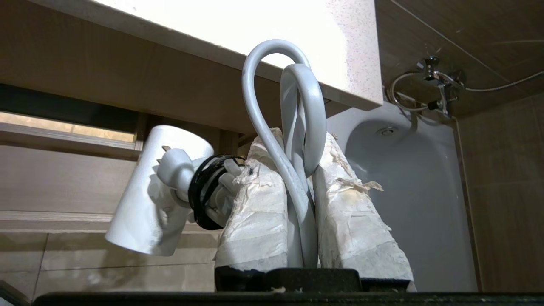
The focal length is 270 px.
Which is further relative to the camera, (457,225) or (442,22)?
(457,225)

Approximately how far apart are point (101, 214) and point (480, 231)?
49.26 inches

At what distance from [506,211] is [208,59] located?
3.710ft

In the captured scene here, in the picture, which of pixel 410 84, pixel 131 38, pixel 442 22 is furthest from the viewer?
pixel 410 84

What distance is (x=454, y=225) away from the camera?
98.1 cm

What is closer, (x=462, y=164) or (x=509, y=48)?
(x=509, y=48)

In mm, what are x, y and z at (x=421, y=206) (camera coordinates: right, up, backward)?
(534, -194, -963)

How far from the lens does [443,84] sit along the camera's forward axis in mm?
755

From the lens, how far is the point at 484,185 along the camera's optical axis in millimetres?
1002

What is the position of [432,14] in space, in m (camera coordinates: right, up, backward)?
(0.357, 0.306, -0.599)

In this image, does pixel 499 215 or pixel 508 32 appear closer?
pixel 508 32

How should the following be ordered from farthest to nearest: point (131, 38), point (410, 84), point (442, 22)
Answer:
point (410, 84)
point (442, 22)
point (131, 38)

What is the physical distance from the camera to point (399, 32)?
0.658m

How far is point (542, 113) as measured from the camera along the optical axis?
0.882 meters

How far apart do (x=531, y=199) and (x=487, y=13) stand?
672mm

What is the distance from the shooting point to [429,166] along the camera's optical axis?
0.970 m

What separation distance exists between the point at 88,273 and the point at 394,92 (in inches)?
43.06

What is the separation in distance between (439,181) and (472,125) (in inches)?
10.79

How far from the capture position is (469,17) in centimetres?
60.3

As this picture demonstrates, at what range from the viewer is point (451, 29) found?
641 mm

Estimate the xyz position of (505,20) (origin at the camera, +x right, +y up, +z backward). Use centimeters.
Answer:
(52.6, 29.6, -60.9)

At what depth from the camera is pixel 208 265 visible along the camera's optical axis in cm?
98.7

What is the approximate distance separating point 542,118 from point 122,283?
1441 mm
